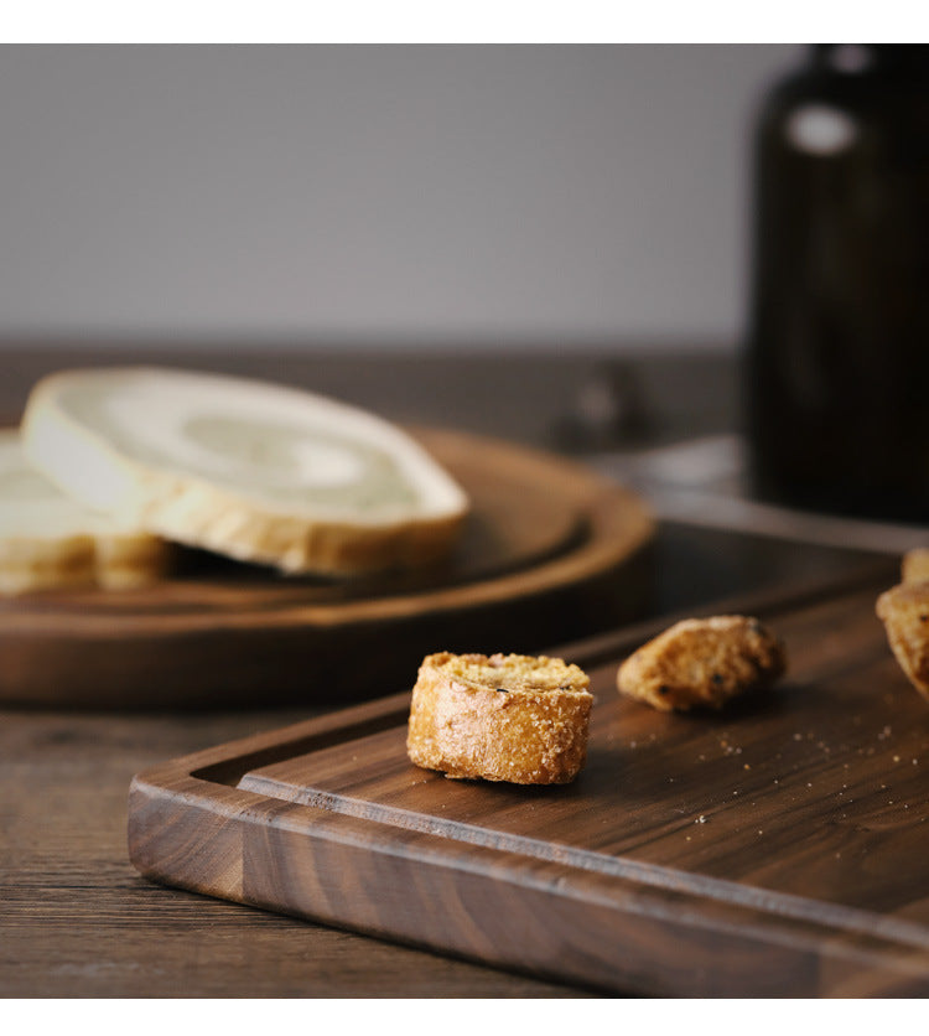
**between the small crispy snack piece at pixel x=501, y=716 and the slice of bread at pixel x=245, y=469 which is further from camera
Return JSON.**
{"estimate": "slice of bread"}

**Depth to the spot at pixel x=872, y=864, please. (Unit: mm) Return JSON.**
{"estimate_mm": 409}

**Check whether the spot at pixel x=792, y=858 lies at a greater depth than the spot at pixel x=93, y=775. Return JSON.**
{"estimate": false}

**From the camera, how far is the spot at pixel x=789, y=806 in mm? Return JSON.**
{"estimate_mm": 433}

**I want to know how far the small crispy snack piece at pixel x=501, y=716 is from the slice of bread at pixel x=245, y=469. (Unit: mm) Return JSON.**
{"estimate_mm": 192}

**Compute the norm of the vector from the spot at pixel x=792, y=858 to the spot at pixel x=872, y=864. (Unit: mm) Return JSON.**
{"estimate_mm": 14}

